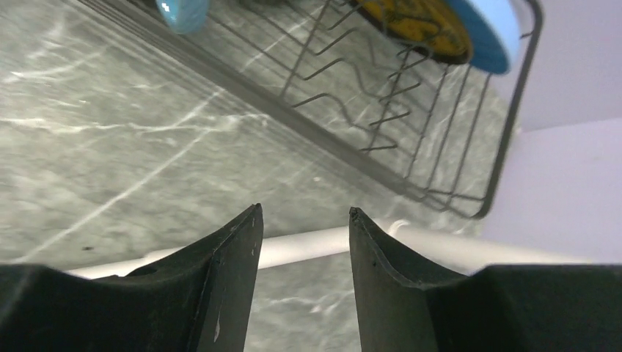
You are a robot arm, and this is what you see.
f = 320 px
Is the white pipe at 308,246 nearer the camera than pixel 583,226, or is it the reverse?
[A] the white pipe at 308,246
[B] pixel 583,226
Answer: [A]
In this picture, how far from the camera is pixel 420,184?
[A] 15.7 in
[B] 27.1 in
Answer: [A]
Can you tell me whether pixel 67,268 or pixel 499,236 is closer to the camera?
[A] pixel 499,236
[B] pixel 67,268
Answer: [B]
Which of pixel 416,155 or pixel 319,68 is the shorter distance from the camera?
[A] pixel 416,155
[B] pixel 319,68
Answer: [B]
